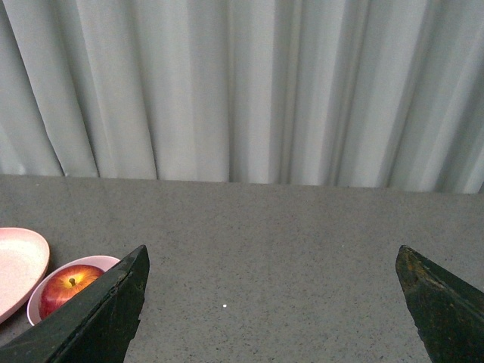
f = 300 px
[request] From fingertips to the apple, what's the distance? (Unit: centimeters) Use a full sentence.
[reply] The apple is located 36 cm from the end effector's fingertips.
